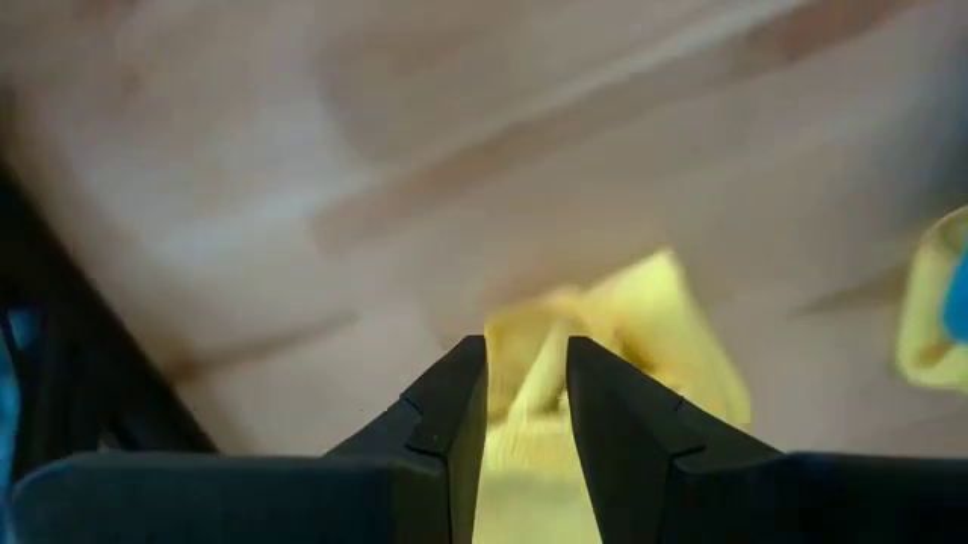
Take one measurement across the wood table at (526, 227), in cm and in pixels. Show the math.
Actual size ~ 28.6 cm
Endpoints: (55, 227), (921, 227)
Size in pixels = 921 - 55 = 866 px
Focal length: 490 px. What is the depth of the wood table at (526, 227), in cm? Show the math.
Depth = focal length * actual size / size in pixels = 490 * 28.6 / 866 = 16.2 cm
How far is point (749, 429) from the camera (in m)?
0.19
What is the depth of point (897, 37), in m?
0.14
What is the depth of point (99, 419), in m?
0.17
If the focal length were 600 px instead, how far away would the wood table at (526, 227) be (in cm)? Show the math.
Depth = focal length * actual size / size in pixels = 600 * 28.6 / 866 = 19.8 cm
